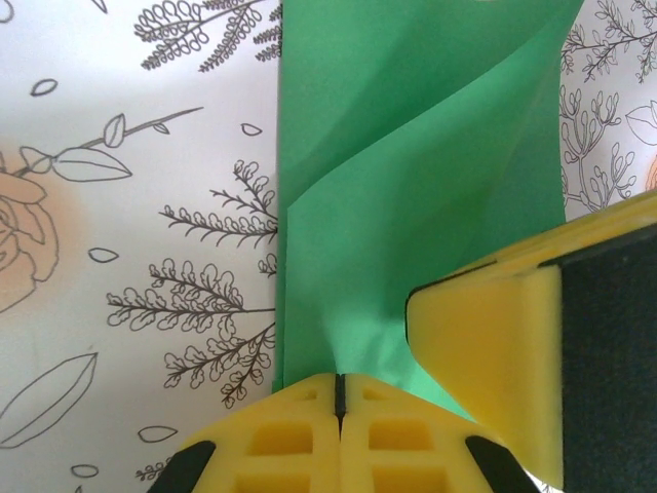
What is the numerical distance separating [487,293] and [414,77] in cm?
5.9

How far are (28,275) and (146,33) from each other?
0.159ft

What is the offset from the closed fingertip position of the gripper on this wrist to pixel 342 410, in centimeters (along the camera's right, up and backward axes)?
(0.0, 0.5, 2.1)

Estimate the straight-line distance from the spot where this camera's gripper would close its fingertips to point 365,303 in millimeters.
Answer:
22

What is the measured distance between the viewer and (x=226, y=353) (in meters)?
0.085

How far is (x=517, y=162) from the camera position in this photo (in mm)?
117

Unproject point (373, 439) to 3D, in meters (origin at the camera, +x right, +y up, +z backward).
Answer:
(0.007, -0.034, -0.071)

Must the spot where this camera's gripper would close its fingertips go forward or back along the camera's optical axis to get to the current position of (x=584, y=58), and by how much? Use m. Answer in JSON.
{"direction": "forward", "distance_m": 0.038}

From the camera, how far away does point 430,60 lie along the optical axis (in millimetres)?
99

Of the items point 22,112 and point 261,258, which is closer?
point 22,112

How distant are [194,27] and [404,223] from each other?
0.202ft

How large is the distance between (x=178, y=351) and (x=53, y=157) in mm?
42

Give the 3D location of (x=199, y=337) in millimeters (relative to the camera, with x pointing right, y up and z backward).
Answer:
(-27, -19, -82)

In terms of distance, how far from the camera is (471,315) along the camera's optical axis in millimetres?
71

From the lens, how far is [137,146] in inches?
2.94

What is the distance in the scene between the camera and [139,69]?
0.074 metres

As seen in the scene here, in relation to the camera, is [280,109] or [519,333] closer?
[519,333]

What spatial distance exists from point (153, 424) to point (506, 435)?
0.217ft

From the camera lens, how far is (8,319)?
68mm

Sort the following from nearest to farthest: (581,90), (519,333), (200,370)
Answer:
(519,333) < (200,370) < (581,90)

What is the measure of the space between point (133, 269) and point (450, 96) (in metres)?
0.083

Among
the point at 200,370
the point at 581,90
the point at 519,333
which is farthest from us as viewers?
the point at 581,90

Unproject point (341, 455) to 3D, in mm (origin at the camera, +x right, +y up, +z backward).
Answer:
(1, -32, -60)

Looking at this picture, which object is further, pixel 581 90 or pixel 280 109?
pixel 581 90

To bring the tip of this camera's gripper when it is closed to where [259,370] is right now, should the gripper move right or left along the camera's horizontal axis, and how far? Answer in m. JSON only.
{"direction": "left", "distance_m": 0.018}

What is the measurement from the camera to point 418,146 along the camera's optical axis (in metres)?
0.097

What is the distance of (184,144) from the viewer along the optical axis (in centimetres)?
7.8
